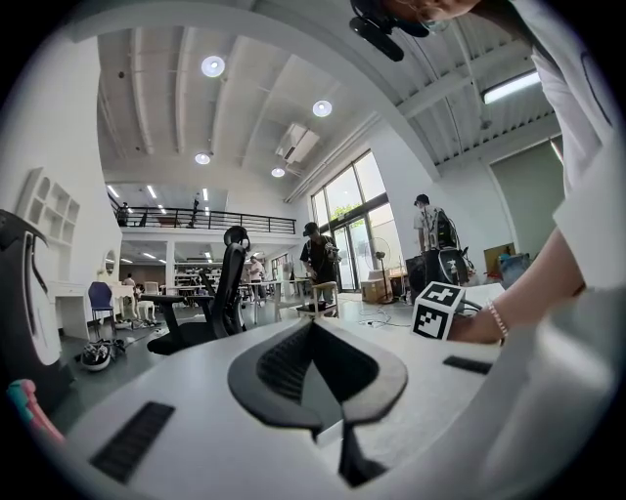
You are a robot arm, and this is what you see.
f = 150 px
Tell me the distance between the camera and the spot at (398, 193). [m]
about 3.29 m

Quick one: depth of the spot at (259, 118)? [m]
about 3.87 m

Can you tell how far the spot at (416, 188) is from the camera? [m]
about 2.92 m

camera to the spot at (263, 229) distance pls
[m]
about 6.51 m

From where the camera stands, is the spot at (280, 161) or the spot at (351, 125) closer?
the spot at (351, 125)

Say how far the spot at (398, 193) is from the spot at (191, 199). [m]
about 7.43 m

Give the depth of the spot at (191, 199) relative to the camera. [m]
about 4.99 m

